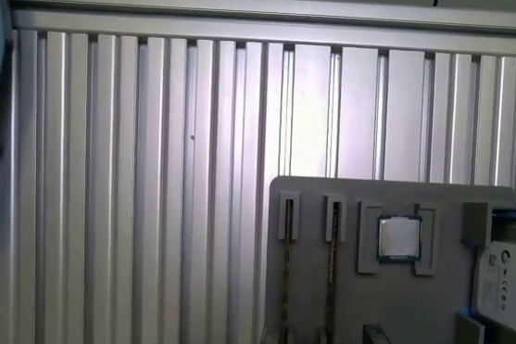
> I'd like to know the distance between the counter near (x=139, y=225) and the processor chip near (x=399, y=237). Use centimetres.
Roughly 21.2 centimetres
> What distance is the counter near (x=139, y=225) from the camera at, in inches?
Roughly 11.9 inches
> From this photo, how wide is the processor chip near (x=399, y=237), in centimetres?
Roughly 3.3 centimetres
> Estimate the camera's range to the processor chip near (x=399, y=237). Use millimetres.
Roughly 289 millimetres
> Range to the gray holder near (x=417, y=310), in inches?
Roughly 11.9 inches
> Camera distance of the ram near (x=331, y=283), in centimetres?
Roughly 29.8 centimetres
